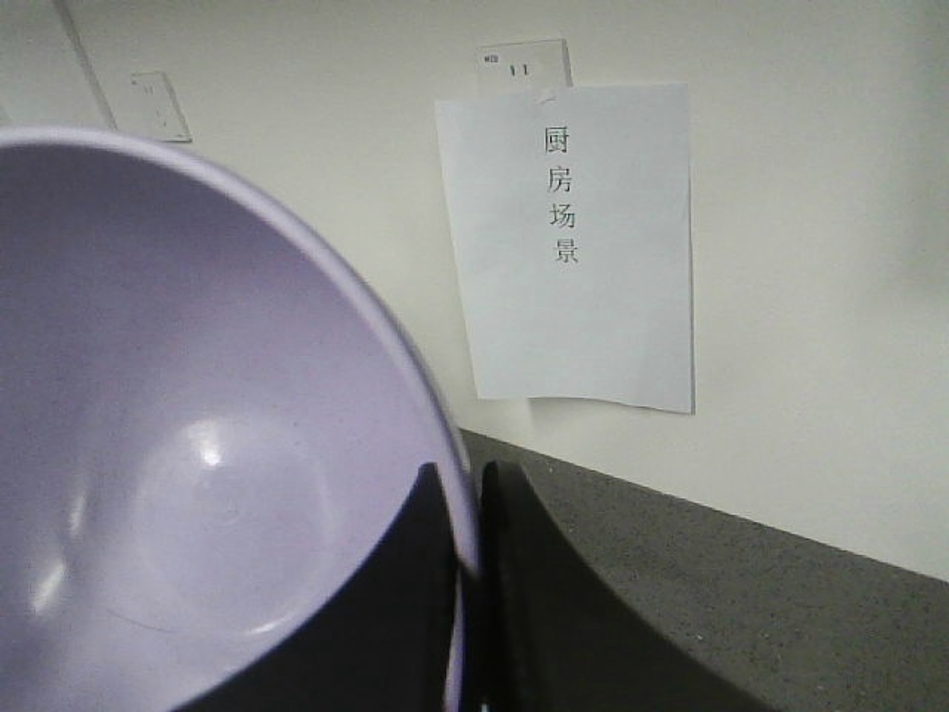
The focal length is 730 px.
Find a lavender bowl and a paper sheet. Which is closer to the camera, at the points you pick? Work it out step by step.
Lavender bowl: at (223, 419), depth ≈ 17.8 cm
Paper sheet: at (568, 178), depth ≈ 62.2 cm
Compare the depths: 17.8 < 62.2
Closer: lavender bowl
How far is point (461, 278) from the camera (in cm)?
68.7
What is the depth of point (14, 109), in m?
1.209
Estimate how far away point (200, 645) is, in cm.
17.2
